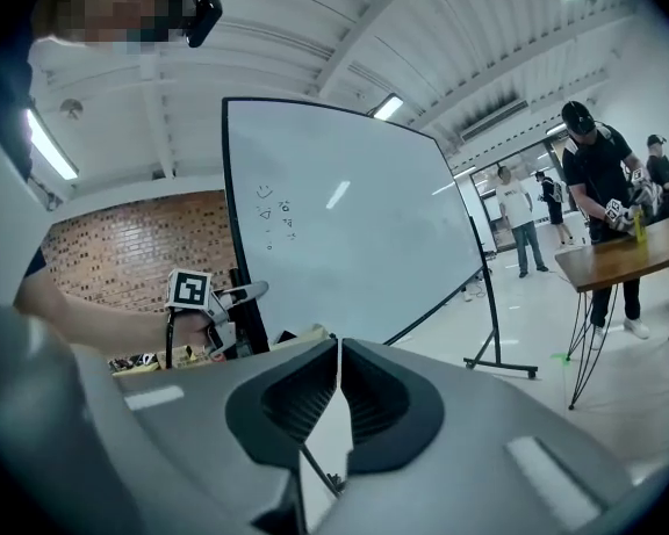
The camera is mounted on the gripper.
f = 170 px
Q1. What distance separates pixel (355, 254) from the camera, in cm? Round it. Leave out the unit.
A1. 44

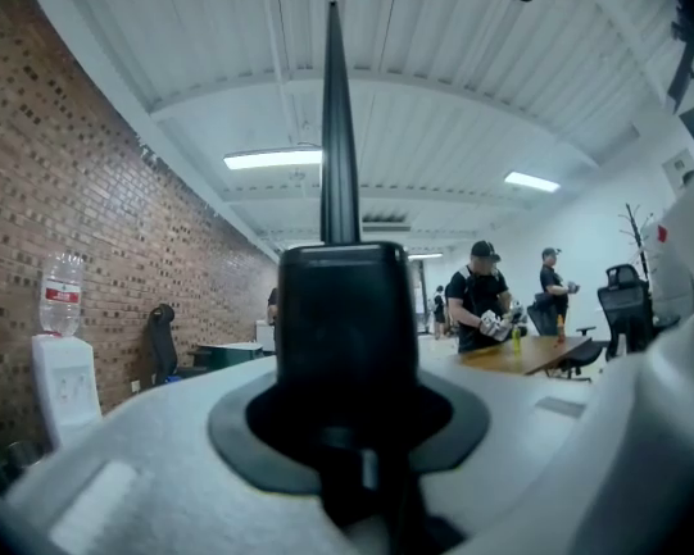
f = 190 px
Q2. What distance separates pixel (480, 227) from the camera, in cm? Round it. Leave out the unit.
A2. 406

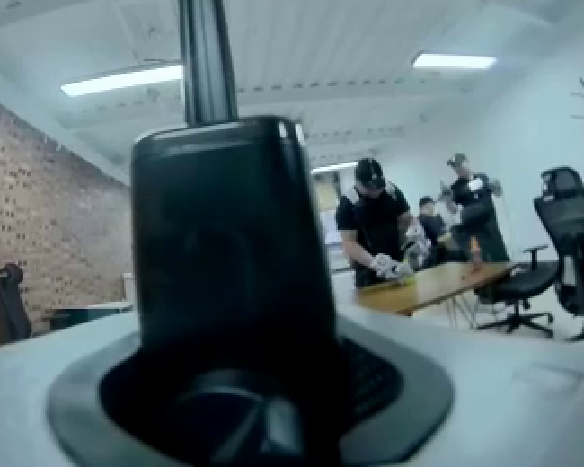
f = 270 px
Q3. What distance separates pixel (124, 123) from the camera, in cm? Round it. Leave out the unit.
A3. 240

